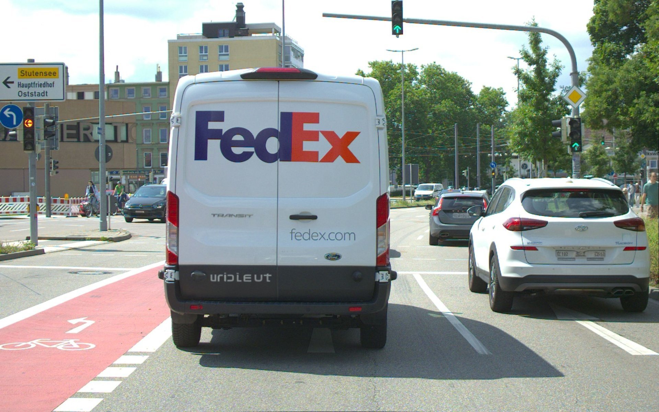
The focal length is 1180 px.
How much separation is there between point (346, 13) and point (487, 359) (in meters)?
18.8

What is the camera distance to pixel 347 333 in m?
10.9

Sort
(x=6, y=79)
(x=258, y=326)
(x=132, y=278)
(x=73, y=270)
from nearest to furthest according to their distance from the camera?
1. (x=258, y=326)
2. (x=132, y=278)
3. (x=73, y=270)
4. (x=6, y=79)

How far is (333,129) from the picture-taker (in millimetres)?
9883

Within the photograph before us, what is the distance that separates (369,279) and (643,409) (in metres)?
2.58

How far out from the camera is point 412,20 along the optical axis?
27.9 meters

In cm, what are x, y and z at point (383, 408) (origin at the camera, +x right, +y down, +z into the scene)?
(39, 143, 822)

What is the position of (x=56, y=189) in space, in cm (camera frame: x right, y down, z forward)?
(-1808, -85, 7849)

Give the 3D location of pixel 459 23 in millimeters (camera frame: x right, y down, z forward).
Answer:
(3141, -4206, 27973)

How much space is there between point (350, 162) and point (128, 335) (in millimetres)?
3424

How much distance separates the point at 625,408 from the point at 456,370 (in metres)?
1.89

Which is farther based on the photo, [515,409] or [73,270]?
[73,270]

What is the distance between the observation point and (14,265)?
849 inches

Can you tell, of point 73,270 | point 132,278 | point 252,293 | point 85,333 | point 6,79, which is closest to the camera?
point 252,293

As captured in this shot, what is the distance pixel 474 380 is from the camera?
30.6ft

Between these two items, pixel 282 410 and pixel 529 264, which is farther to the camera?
pixel 529 264

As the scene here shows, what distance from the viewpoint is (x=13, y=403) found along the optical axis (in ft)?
27.2

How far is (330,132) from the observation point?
32.4 feet

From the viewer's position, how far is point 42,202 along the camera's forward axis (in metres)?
65.0

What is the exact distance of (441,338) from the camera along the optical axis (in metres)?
11.9

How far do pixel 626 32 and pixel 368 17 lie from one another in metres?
40.5

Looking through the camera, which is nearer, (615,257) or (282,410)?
(282,410)

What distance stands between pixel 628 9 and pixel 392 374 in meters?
55.8
